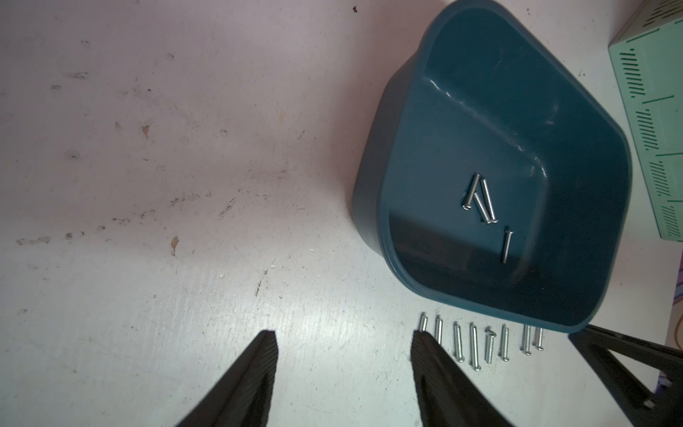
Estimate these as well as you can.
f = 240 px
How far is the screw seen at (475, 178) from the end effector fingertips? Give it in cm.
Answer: 19.4 cm
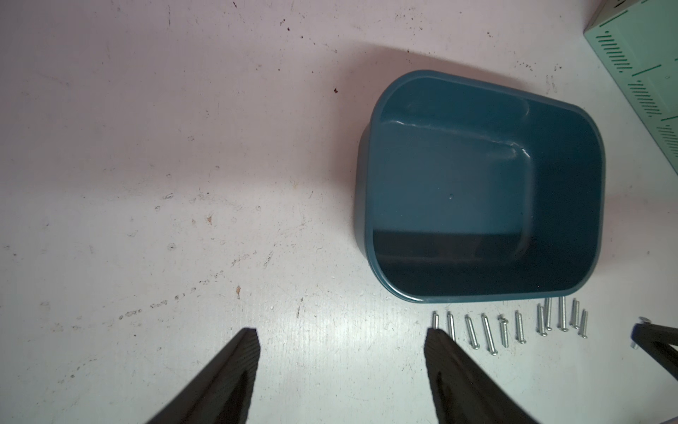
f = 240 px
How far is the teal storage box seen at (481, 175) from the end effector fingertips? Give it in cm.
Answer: 24.9 cm
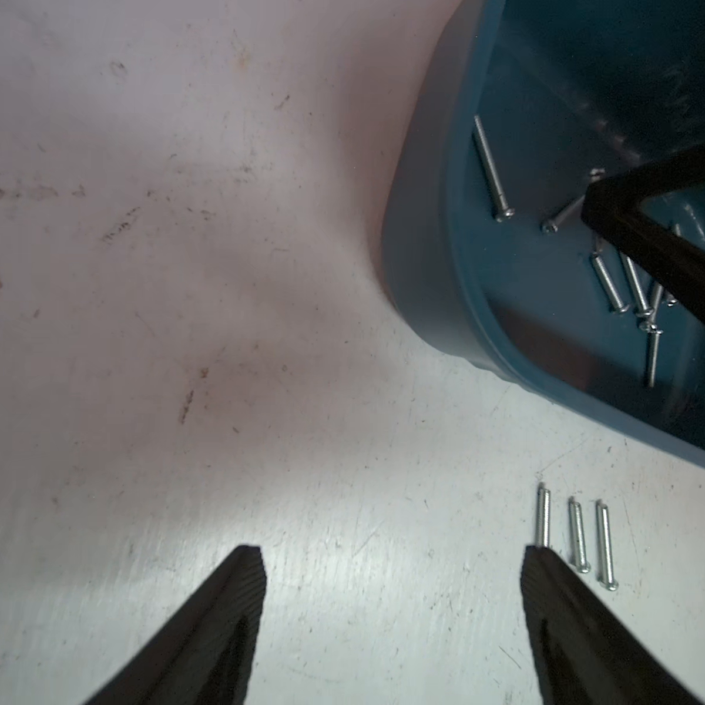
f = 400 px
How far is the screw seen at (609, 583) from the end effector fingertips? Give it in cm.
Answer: 18.4 cm
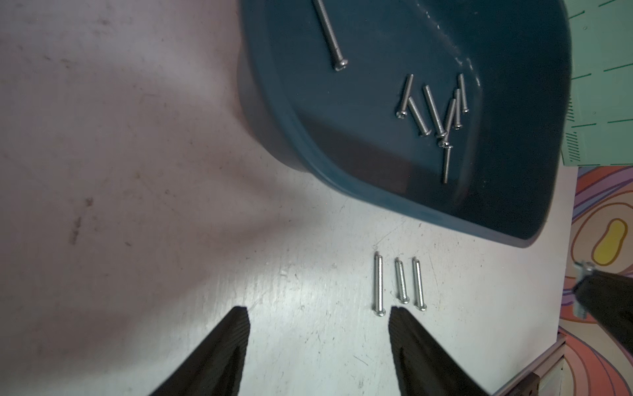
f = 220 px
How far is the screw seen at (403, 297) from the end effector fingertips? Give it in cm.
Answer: 11.6 cm
